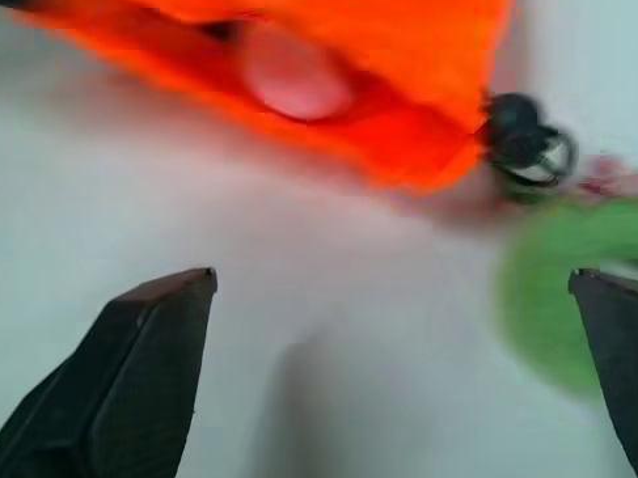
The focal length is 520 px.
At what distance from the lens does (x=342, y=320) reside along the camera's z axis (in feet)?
0.443

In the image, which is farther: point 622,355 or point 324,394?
point 324,394

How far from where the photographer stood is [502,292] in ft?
0.462

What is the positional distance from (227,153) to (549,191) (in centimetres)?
9.9

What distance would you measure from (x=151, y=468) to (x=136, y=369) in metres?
0.015

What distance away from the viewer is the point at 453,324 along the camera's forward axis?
13.6 centimetres

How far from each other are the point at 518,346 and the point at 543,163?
55 millimetres

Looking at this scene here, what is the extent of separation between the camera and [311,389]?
0.410 feet

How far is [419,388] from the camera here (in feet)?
0.416

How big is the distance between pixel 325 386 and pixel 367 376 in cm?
1.1

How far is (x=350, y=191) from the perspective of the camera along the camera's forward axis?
0.506 feet

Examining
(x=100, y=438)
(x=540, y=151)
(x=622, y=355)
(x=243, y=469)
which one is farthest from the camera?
(x=540, y=151)

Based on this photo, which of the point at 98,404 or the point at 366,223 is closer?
the point at 98,404

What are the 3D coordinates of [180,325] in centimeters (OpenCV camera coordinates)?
(-2.2, 1.4, 8.2)

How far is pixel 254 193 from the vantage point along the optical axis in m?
0.152

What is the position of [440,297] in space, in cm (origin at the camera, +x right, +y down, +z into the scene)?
(3.3, 1.6, 14.0)

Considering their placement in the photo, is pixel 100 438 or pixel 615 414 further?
pixel 615 414

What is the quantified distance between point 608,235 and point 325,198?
0.270 ft

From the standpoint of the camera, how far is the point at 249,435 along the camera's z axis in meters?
0.118

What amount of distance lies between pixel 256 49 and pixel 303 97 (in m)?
0.018

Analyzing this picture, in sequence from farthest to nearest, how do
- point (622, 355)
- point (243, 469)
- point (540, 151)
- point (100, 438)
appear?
point (540, 151) > point (243, 469) > point (622, 355) > point (100, 438)

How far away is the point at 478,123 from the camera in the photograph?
14.1 centimetres

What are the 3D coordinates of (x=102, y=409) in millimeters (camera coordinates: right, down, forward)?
(-25, 20, 60)
